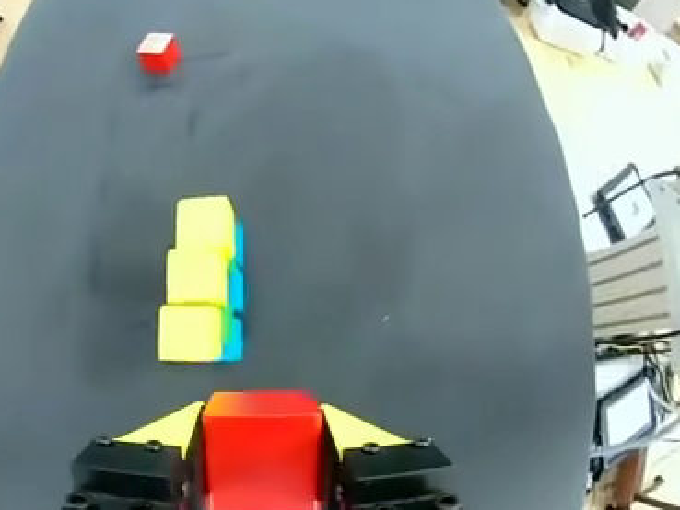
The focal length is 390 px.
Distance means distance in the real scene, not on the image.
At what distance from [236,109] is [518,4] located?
193.6cm

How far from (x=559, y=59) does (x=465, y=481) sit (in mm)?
1850

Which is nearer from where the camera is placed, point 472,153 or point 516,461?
point 516,461

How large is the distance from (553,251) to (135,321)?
0.38m

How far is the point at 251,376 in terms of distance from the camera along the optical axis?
28.0 centimetres

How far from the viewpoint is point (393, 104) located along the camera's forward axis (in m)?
0.35

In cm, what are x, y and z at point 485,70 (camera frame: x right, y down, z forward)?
(17.4, -20.4, 38.4)

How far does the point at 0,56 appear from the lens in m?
1.10

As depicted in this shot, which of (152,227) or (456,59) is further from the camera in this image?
(456,59)

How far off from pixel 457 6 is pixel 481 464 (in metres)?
0.51

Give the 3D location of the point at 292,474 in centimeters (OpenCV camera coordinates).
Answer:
(-1.0, 5.5, 8.6)

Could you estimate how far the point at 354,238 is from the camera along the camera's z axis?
0.32 m

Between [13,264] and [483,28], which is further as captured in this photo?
[483,28]

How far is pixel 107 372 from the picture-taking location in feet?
0.86

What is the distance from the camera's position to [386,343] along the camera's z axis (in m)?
0.30

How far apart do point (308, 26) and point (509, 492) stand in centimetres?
50.2

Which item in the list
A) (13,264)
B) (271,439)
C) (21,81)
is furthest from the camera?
(21,81)

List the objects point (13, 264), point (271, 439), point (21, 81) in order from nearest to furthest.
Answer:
point (271, 439), point (13, 264), point (21, 81)

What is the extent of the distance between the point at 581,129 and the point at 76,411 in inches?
70.09

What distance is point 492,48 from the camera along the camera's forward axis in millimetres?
397

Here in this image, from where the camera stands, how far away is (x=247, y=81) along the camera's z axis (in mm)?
343

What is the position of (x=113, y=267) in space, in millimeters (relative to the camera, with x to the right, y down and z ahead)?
(-188, 11, 285)

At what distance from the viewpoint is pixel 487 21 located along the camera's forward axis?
0.41 meters
